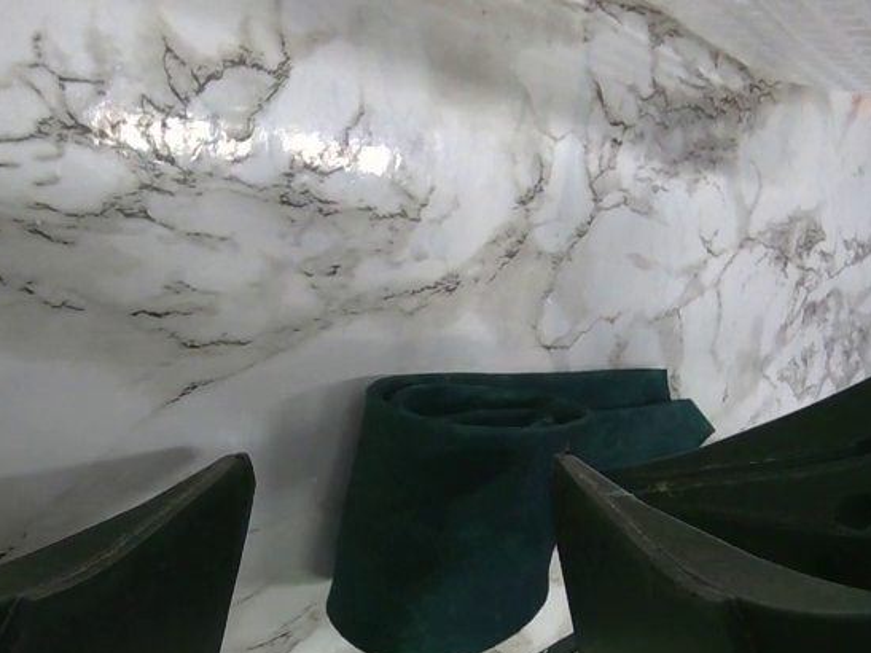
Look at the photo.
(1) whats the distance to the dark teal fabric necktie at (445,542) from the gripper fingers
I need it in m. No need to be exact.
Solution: 0.03 m
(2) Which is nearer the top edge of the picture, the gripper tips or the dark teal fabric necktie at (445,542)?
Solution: the gripper tips
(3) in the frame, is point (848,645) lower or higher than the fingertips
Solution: lower
